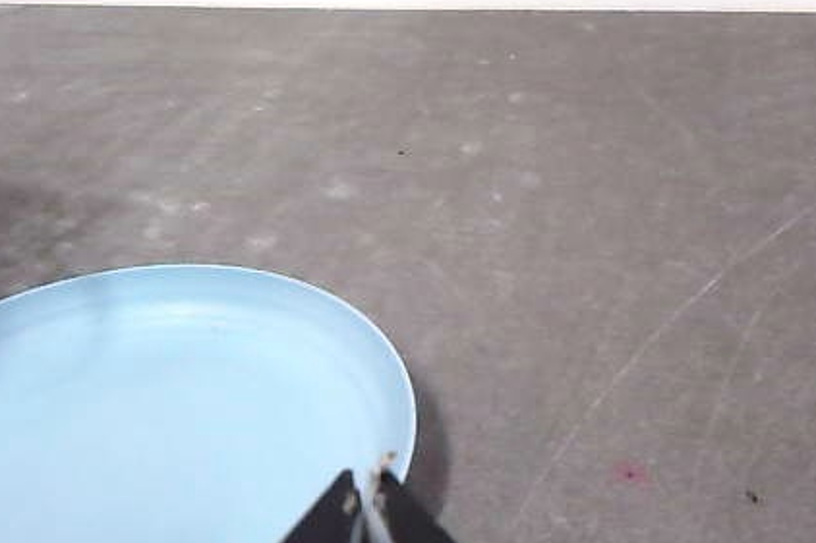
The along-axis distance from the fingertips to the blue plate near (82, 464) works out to 15 centimeters.
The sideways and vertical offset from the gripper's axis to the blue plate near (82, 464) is 10 centimeters left and 8 centimeters down.
